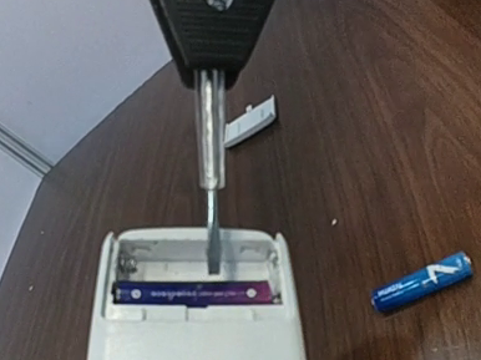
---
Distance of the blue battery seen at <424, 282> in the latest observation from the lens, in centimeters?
15.1 cm
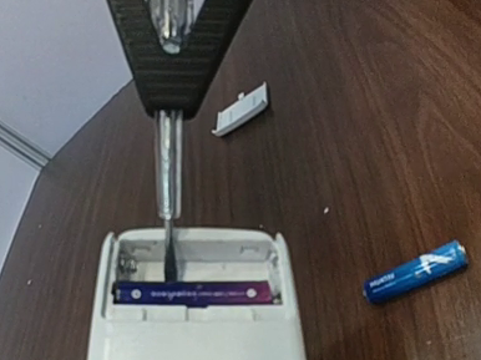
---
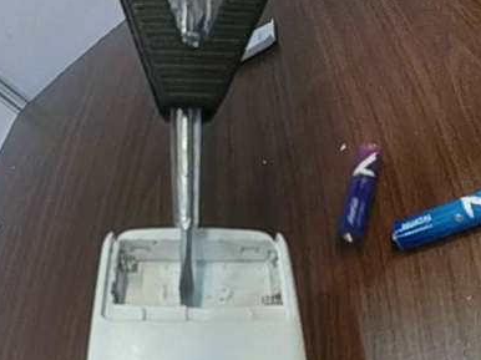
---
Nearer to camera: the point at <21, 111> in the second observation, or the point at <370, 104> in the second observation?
the point at <370, 104> in the second observation
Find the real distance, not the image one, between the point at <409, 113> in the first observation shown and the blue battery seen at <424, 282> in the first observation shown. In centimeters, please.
10.9 cm
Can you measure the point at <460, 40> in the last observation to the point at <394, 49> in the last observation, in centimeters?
3.6 cm
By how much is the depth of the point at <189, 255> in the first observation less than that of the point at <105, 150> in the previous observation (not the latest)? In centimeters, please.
39.5 cm
